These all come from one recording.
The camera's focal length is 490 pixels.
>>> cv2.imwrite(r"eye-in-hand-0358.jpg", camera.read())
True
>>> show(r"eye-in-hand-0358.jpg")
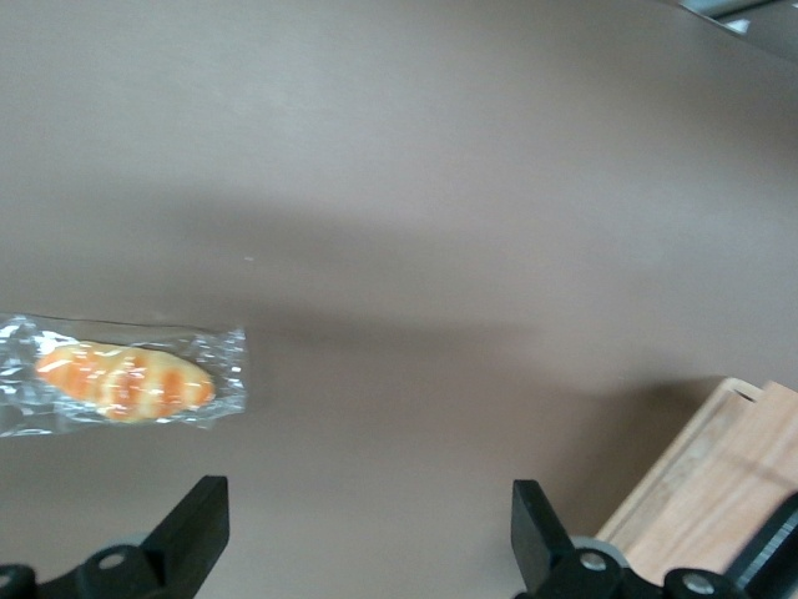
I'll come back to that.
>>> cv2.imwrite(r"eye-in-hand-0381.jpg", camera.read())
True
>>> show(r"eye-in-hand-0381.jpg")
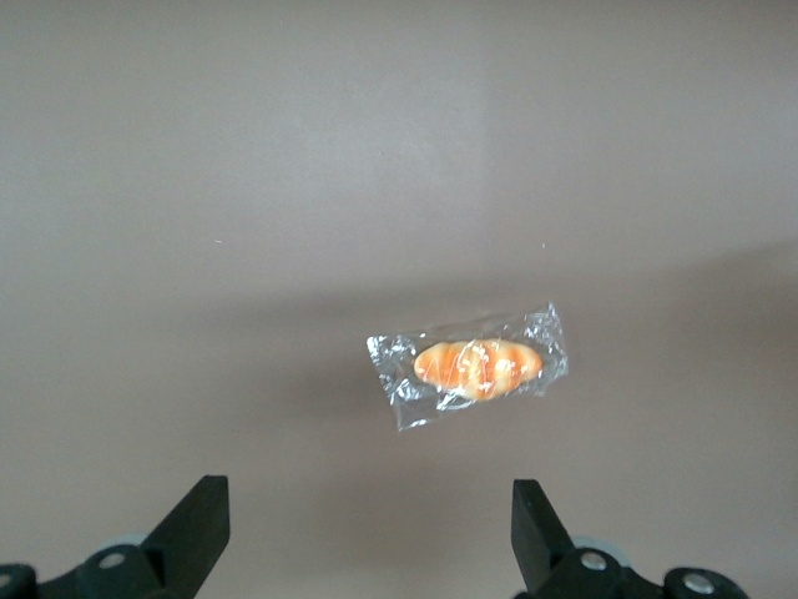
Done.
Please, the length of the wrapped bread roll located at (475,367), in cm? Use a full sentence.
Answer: From one end to the other, the wrapped bread roll located at (475,367) is roughly 13.7 centimeters.
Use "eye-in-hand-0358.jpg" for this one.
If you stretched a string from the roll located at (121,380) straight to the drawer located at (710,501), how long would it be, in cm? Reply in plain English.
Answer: Straight-line distance, the roll located at (121,380) to the drawer located at (710,501): 61.9 centimeters.
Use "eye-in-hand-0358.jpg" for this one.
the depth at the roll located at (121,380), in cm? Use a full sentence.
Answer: The picture puts the roll located at (121,380) at a depth of 40.2 centimeters.
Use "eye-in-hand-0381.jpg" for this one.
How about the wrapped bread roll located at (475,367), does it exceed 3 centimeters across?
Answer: yes
